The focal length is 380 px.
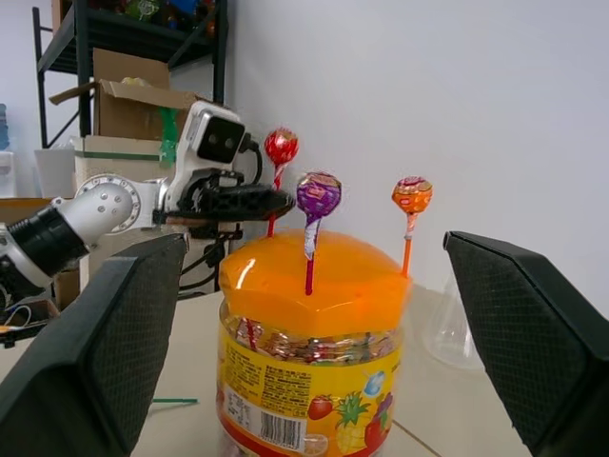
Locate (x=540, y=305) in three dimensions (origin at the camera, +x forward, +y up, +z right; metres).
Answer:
(0.064, -0.014, 0.042)

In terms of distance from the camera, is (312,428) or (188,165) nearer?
(312,428)

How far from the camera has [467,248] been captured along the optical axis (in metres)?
0.09

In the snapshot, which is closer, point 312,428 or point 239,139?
point 312,428

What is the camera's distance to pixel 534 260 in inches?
2.87

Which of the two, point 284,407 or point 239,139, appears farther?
point 239,139

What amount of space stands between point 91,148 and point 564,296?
1.11 m

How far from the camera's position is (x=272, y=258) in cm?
24.9

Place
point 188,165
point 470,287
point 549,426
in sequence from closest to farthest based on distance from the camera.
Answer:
point 549,426 → point 470,287 → point 188,165

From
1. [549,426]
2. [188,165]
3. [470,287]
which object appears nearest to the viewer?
[549,426]

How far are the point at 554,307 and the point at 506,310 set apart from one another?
0.01 m

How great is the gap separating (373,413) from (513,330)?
0.20m

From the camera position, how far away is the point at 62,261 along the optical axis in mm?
325

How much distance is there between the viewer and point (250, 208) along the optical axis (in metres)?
0.28

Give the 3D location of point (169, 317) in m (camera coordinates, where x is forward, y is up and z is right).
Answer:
(0.088, -0.021, -0.031)

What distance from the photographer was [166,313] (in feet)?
0.28

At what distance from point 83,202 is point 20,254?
64mm

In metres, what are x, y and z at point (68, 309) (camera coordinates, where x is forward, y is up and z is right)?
(0.063, -0.014, -0.039)

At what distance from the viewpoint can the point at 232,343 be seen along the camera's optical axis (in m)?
0.24

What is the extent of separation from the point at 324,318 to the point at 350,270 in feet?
0.12

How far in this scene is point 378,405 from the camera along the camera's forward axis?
244 millimetres

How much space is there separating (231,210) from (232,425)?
150 mm

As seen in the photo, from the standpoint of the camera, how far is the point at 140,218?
1.145 feet
